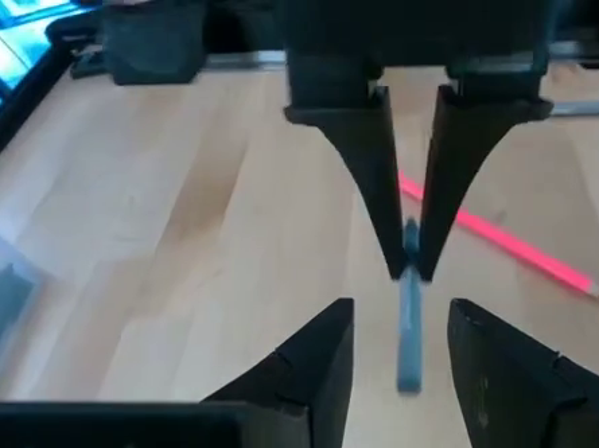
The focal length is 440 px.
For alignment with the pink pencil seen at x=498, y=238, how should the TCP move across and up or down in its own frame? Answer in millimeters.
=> Shift 64 millimeters to the right and 24 millimeters down.
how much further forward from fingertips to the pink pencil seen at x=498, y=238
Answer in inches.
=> The pink pencil seen at x=498, y=238 is 5.3 inches ahead.
